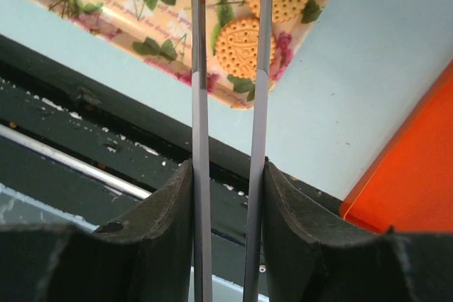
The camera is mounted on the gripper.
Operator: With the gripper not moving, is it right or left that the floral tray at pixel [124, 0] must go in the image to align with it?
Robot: right
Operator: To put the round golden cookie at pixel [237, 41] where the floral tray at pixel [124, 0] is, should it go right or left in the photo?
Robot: left
